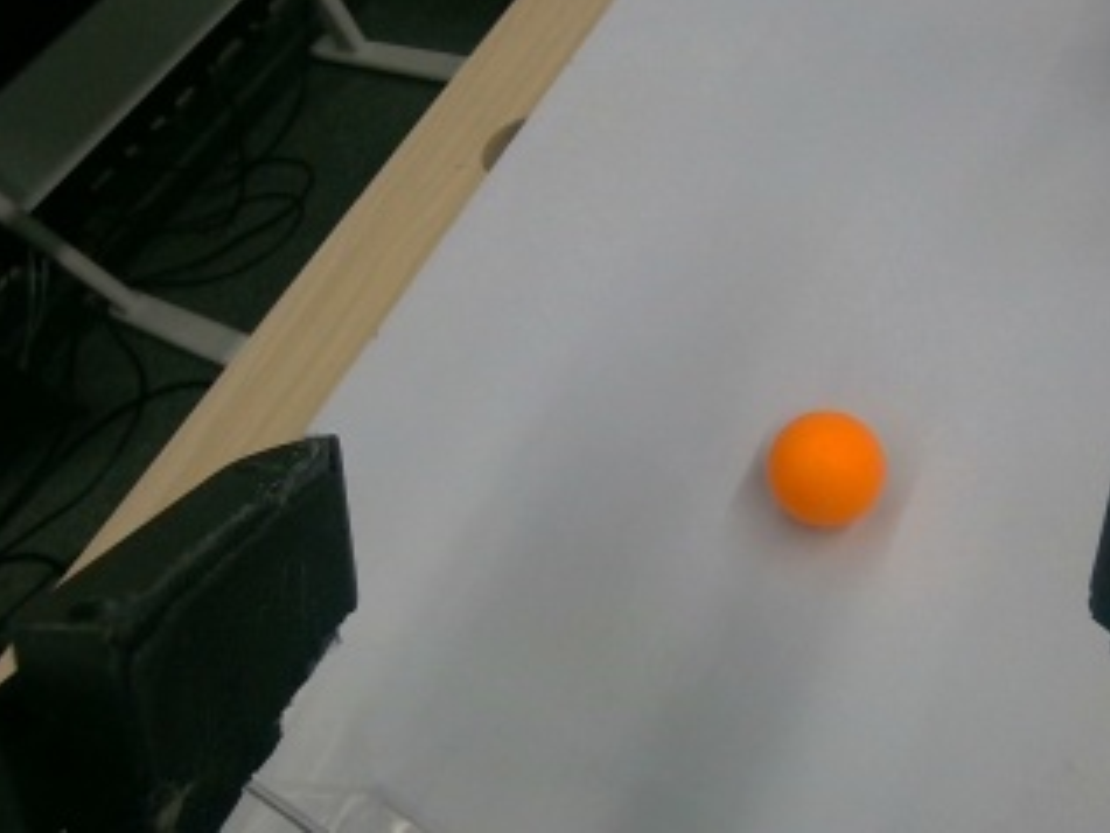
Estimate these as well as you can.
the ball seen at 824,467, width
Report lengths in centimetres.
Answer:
roughly 4.1 centimetres
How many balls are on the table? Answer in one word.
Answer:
One
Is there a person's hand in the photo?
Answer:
No, there isn't.
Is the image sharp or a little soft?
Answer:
A little soft and grainy.
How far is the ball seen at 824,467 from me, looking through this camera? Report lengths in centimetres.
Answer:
roughly 25.3 centimetres
